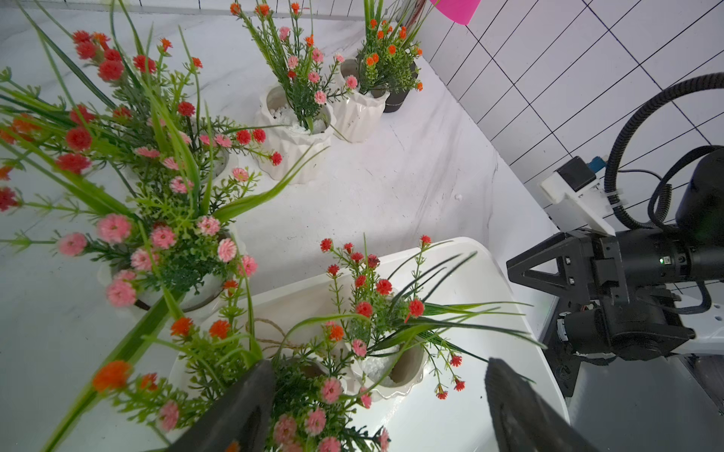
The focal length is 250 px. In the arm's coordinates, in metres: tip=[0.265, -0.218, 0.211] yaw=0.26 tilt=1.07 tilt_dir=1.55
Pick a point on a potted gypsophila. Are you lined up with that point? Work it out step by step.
Potted gypsophila: pixel (292, 104)
Going straight down, the gripper lands at: (322, 376)
Error right in the image ≈ -0.047 m
Error up in the image ≈ 0.238 m
Image right, in the arm's axes = (cos(yaw), sin(yaw)) = (cos(0.26), sin(0.26)) = (0.966, 0.257)
Image up, in the arm's axes = (-sin(yaw), cos(yaw)) = (-0.257, 0.966)
Move = error right × image right + error up × image up = -0.047 × (0.966, 0.257) + 0.238 × (-0.257, 0.966) = (-0.107, 0.218) m
Goal = tip + move = (0.265, -0.218) + (-0.107, 0.218) = (0.158, 0.000) m
Length of the move = √((-0.107)² + 0.218²) = 0.243 m
Lined up (within 0.02 m)? 0.243 ≥ 0.02, so no
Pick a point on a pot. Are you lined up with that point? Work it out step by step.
Pot: pixel (287, 142)
Going straight down, the gripper lands at: (322, 376)
Error right in the image ≈ -0.044 m
Error up in the image ≈ 0.210 m
Image right, in the arm's axes = (cos(yaw), sin(yaw)) = (cos(0.26), sin(0.26)) = (0.966, 0.257)
Image up, in the arm's axes = (-sin(yaw), cos(yaw)) = (-0.257, 0.966)
Move = error right × image right + error up × image up = -0.044 × (0.966, 0.257) + 0.210 × (-0.257, 0.966) = (-0.096, 0.192) m
Goal = tip + move = (0.265, -0.218) + (-0.096, 0.192) = (0.169, -0.026) m
Length of the move = √((-0.096)² + 0.192²) = 0.215 m
Lined up (within 0.02 m)? 0.215 ≥ 0.02, so no
